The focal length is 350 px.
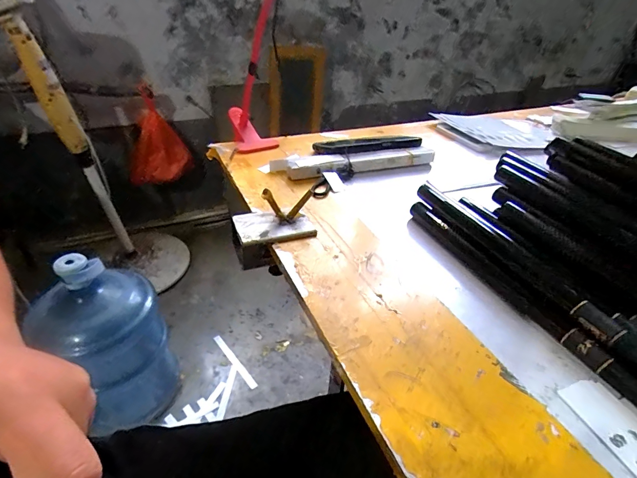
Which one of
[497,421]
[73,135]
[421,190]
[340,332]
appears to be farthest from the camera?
[73,135]

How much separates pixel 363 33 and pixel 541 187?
55.53 inches

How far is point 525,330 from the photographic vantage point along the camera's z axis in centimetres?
28.8

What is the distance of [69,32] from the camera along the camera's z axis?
1.114 metres

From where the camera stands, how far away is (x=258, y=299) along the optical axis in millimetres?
1250

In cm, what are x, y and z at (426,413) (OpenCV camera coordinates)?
(7.0, 11.4, 22.8)

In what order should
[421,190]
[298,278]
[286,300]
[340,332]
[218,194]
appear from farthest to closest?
[218,194] → [286,300] → [421,190] → [298,278] → [340,332]

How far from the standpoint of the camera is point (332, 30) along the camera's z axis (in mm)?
1458

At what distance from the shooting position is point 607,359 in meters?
0.247

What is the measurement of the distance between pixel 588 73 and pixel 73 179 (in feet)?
9.067

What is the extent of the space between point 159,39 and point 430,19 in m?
1.226

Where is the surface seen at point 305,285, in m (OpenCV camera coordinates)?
(-0.012, 0.042, 0.315)

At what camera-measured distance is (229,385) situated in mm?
987

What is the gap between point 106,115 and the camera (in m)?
1.236

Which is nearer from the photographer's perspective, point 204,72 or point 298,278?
point 298,278

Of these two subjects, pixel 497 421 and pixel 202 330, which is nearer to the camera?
pixel 497 421

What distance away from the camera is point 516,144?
0.596 m

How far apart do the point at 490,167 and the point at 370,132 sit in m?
0.217

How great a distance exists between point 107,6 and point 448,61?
147.0 cm

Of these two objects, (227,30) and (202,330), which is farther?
(227,30)

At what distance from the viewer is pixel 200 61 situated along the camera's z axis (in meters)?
1.316

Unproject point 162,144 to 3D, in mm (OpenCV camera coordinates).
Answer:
(-580, -352, 1302)

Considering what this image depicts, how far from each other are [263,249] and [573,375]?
0.961ft
